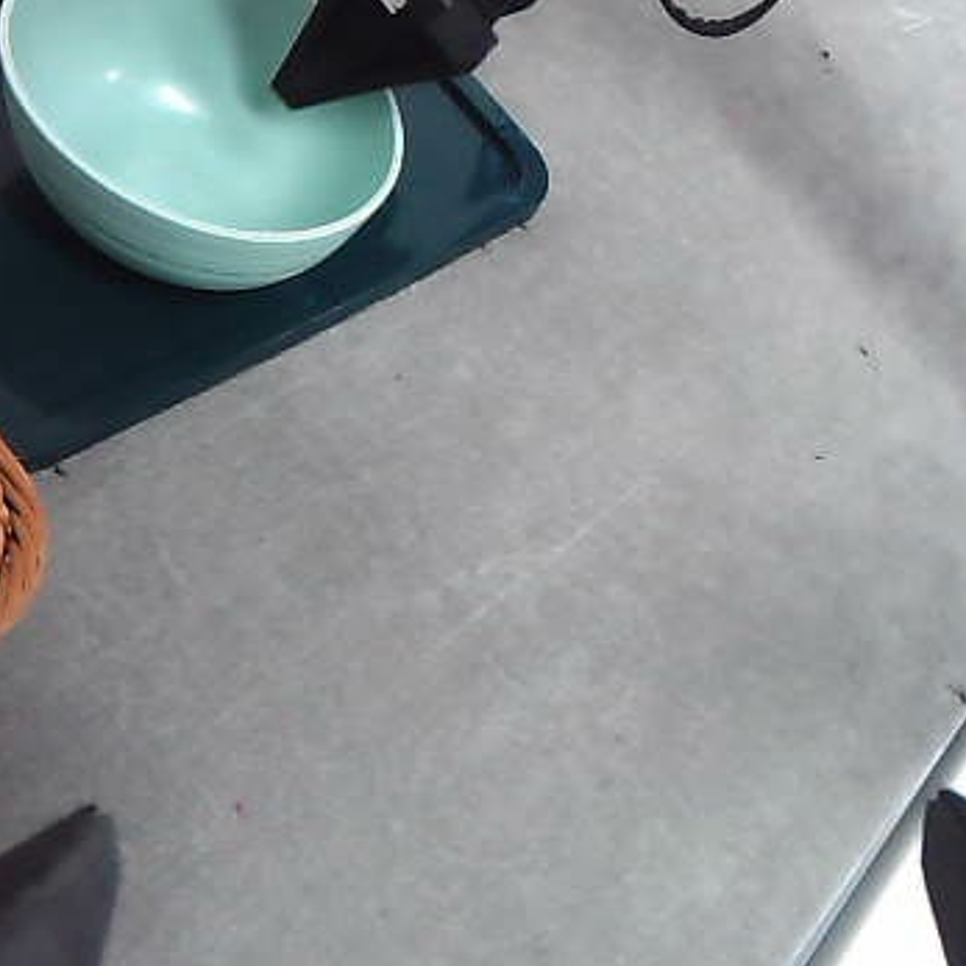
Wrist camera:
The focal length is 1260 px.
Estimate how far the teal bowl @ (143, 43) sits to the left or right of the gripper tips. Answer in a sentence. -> I'd say 127 millimetres left.
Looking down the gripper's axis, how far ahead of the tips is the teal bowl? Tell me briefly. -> Something like 344 millimetres.
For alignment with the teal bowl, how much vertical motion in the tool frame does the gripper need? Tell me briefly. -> Just 75 millimetres up.
